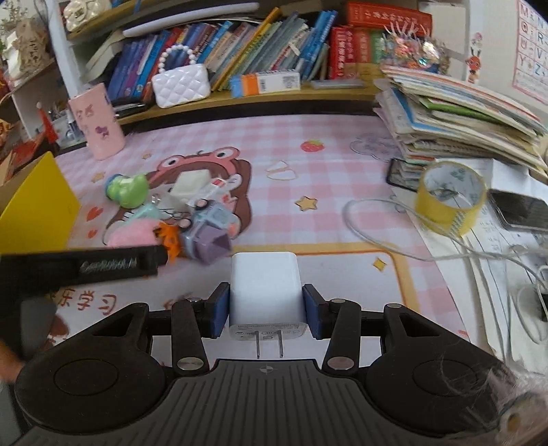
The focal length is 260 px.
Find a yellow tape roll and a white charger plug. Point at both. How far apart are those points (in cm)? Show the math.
Yellow tape roll: at (449, 196), depth ≈ 26.1 cm
White charger plug: at (265, 288), depth ≈ 12.4 cm
Offset across the image ≈ 24.3 cm
Depth offset = 26.1 − 12.4 = 13.7 cm
Straight-line distance = √(offset across the image² + depth offset²) = √(24.3² + 13.7²) = 27.9 cm
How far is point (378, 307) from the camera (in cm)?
19.4
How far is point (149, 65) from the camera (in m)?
0.49
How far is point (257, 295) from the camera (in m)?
0.12
